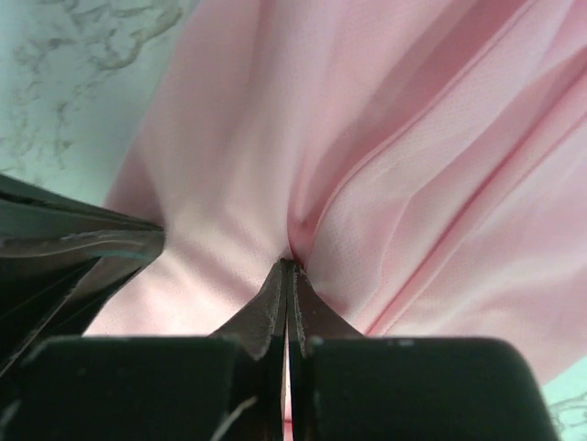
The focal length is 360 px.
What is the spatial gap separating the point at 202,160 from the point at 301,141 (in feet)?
0.121

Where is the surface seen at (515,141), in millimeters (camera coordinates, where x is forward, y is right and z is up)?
(125, 79, 28)

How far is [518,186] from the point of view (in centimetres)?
13.0

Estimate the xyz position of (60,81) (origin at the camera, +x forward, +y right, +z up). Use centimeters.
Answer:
(11.9, -7.8, 4.7)

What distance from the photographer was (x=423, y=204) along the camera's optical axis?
0.440 ft

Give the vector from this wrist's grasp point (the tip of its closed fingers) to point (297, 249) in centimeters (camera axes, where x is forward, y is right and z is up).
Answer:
(-0.7, 0.4, 1.0)

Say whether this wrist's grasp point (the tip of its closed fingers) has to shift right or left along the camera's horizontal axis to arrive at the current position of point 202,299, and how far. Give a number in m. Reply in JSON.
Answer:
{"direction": "left", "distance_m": 0.037}

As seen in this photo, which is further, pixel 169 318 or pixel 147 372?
pixel 169 318

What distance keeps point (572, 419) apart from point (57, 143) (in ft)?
0.952

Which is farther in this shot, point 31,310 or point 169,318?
point 169,318

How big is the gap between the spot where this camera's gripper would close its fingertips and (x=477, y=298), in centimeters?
8.2

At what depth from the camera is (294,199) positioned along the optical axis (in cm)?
13.3

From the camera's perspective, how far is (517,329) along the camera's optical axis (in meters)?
0.163

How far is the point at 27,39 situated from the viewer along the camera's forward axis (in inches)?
4.46

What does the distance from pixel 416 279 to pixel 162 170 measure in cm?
10.9

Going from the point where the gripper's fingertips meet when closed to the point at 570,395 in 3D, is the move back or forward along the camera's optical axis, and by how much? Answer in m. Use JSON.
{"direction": "forward", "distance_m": 0.043}

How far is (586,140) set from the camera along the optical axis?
123mm

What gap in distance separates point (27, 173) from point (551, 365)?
0.249 m

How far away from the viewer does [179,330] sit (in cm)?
16.5

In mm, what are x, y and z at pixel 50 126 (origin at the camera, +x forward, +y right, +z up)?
(126, -85, 34)

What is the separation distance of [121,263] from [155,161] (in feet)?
0.125

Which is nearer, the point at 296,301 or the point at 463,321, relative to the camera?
the point at 296,301

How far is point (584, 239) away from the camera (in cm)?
14.1

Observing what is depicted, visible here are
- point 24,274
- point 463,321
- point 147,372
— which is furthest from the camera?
point 463,321

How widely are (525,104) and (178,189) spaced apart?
125mm

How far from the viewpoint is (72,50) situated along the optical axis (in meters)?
0.115

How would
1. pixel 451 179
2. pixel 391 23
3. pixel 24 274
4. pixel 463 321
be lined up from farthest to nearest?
pixel 463 321
pixel 451 179
pixel 391 23
pixel 24 274
